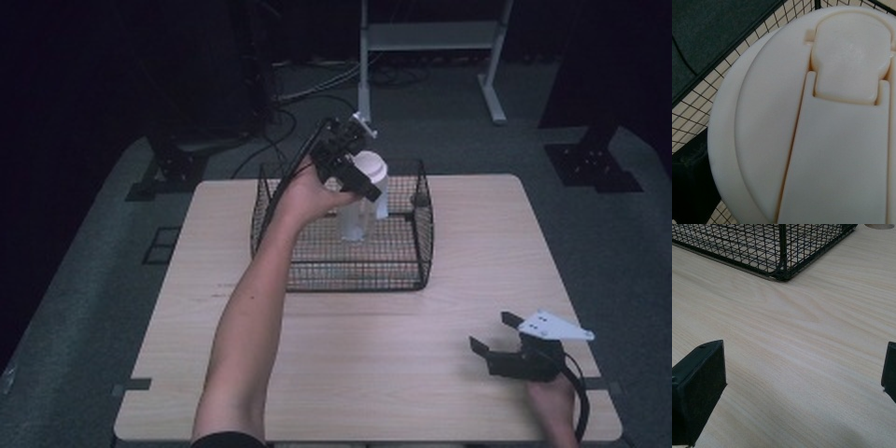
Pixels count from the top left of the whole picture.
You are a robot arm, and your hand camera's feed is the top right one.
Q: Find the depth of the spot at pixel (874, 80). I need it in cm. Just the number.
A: 6.1
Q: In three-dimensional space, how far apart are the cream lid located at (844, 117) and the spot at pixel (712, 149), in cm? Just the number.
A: 4.5
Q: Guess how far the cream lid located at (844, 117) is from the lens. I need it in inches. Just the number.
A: 2.3
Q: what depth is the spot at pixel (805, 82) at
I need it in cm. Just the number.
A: 6.6
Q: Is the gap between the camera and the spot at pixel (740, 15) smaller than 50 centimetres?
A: No.
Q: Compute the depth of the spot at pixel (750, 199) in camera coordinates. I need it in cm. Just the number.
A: 6.2
